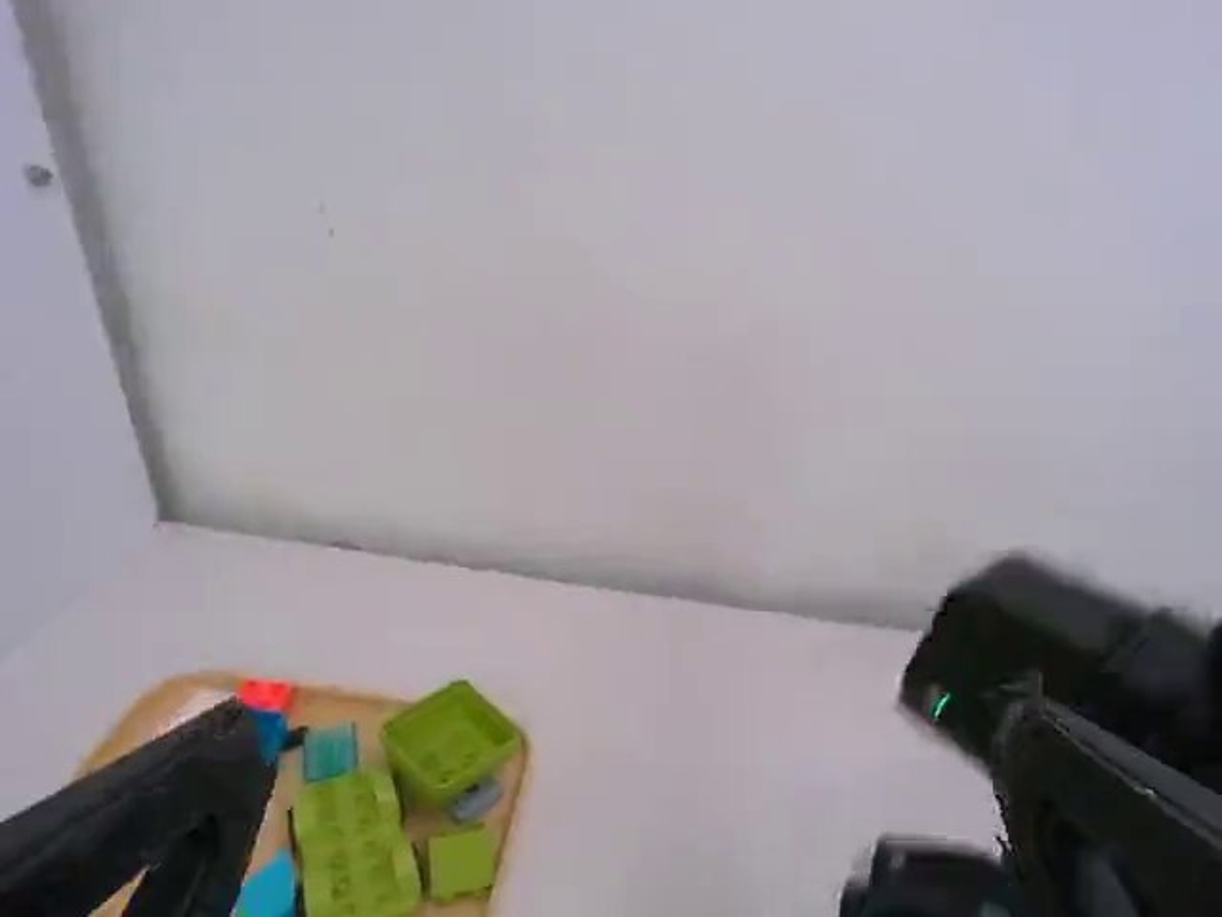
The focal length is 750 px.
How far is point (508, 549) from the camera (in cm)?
68.5
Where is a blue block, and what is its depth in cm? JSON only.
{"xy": [478, 801], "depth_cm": 44.8}
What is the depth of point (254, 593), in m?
0.616
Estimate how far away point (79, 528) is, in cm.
59.1
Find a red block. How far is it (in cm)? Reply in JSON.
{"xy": [264, 696], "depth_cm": 49.3}
